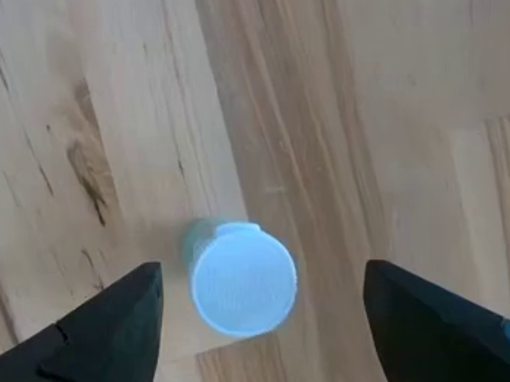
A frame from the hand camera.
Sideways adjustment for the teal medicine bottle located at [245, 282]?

Left 0.6 cm.

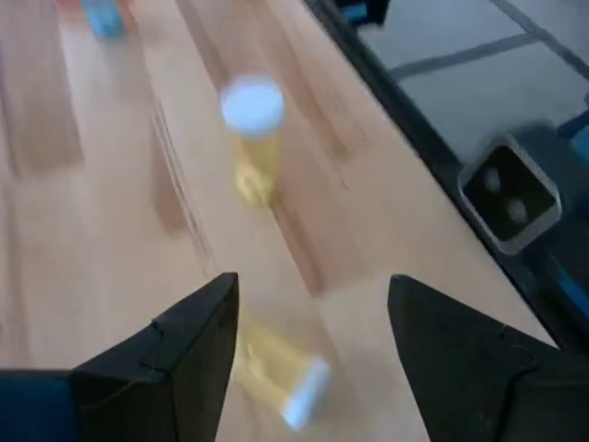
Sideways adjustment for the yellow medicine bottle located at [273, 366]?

Left 1.5 cm.

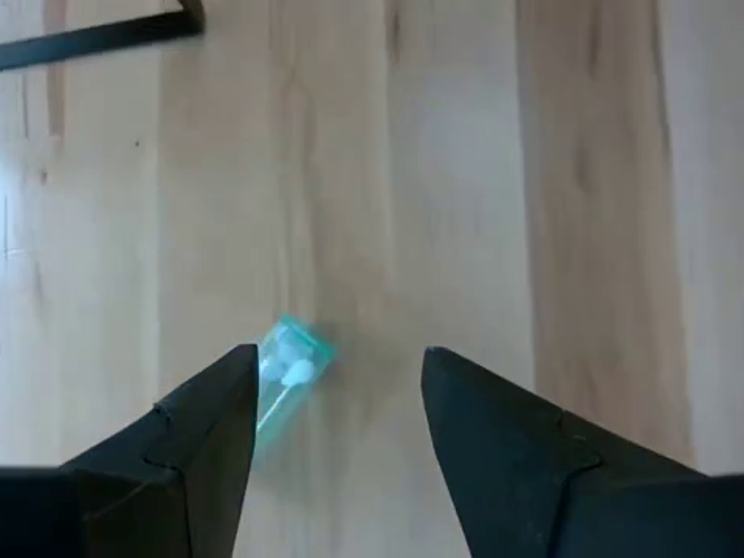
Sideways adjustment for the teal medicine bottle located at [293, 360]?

Left 1.4 cm.

